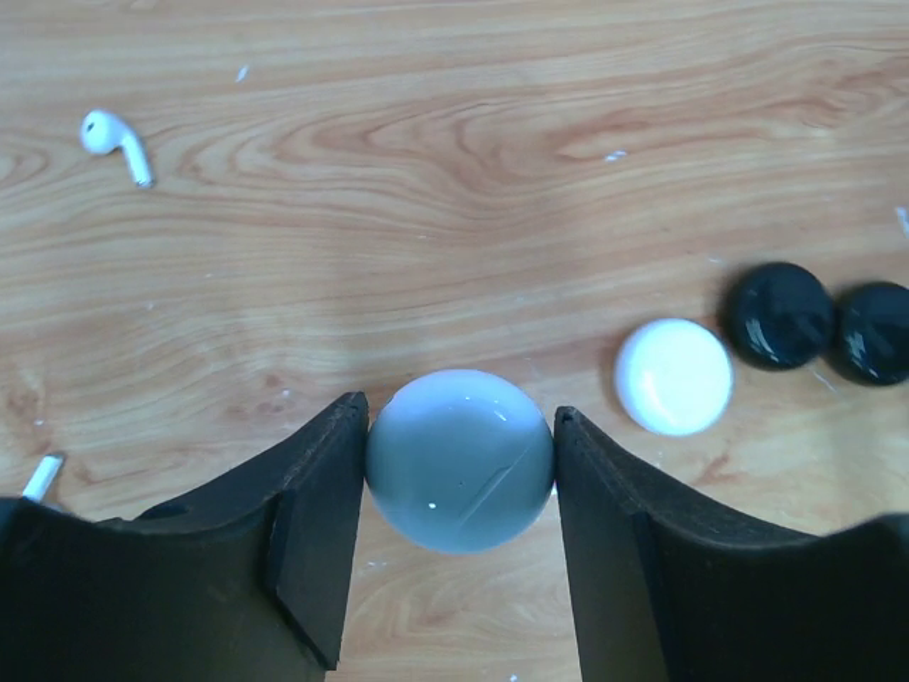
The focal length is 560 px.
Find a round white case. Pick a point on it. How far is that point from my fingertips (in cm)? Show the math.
Where the fingertips would meet: pixel (460, 415), depth ≈ 14.9 cm
Round white case: pixel (459, 462), depth ≈ 13.3 cm
Forward = object depth - fingertip depth = 13.3 - 14.9 = -1.6 cm
Right of the fingertips ≈ 0.0 cm
Down from the fingertips ≈ 0.9 cm
Total distance = √(forward² + right² + down²) = √((-1.6)² + 0.0² + 0.9²) = 1.8 cm
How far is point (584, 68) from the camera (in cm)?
25.2
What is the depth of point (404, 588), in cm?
22.4
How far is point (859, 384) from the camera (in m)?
0.26
